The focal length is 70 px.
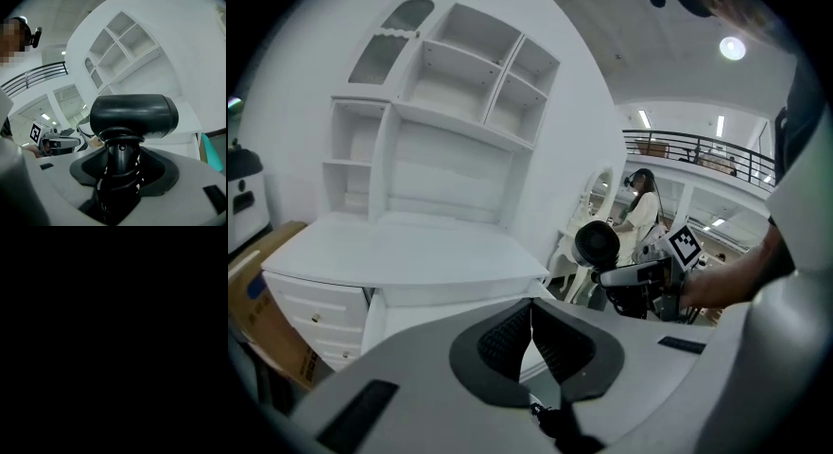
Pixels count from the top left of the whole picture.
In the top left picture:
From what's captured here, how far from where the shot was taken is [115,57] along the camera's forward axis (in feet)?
2.562

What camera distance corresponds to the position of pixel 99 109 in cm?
9.9

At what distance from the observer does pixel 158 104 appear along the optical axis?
84 mm

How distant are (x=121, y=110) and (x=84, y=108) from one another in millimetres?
4688

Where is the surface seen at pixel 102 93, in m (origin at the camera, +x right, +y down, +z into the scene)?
(-0.161, -0.303, 1.040)

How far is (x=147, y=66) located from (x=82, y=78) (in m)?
1.738

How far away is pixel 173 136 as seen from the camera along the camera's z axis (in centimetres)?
27.1

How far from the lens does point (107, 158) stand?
0.316 ft

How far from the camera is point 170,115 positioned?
0.260 ft

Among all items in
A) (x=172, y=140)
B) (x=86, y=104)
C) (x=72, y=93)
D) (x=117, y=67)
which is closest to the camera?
(x=172, y=140)

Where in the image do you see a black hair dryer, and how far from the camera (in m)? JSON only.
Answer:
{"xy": [133, 116], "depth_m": 0.089}

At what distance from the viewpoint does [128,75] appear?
2.710 ft

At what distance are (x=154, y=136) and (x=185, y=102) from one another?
0.582 m

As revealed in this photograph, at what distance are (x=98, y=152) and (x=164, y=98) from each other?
0.128 m

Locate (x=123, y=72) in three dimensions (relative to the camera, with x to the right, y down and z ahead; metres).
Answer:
(0.101, -0.441, 0.645)

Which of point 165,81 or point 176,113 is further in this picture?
point 165,81

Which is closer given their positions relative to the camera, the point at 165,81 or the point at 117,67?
the point at 165,81

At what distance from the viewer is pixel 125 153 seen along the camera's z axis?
0.086 m
